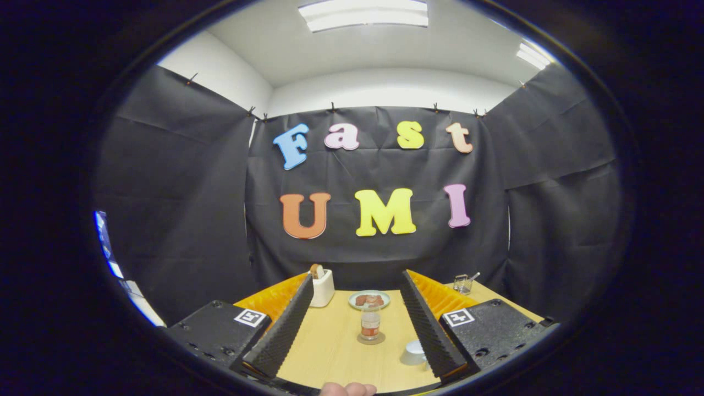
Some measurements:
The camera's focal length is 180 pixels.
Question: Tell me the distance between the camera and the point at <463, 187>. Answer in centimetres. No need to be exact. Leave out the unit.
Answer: 96

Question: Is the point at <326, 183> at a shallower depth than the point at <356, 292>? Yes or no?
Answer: No.

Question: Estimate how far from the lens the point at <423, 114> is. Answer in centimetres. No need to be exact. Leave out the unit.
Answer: 108

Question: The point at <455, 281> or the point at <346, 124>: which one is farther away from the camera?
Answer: point at <346, 124>

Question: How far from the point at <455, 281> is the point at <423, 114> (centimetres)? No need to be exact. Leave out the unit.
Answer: 124

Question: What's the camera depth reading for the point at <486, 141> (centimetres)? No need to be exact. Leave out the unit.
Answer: 100

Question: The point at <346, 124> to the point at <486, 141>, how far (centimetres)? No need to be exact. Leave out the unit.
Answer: 104

